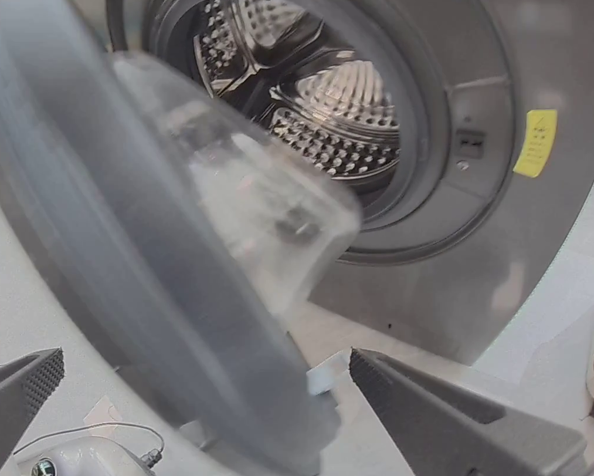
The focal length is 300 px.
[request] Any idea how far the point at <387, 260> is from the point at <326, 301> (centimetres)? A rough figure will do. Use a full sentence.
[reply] The Euclidean distance from the point at <387, 260> to the point at <326, 301> measures 25 centimetres.
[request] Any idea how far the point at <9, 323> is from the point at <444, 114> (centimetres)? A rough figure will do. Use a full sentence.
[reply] The Euclidean distance from the point at <9, 323> to the point at <444, 114> measures 141 centimetres.
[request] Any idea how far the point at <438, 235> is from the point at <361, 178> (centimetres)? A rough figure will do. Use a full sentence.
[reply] The Euclidean distance from the point at <438, 235> to the point at <361, 178> measures 13 centimetres.
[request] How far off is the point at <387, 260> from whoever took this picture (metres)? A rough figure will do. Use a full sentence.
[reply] Along the camera's viewing axis, the point at <387, 260> is 0.39 metres out.
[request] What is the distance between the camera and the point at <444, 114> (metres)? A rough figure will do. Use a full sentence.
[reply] In this image, the depth of the point at <444, 114> is roughly 0.21 metres.
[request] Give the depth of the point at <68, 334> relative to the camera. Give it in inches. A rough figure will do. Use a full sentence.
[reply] Along the camera's viewing axis, the point at <68, 334> is 30 inches out.
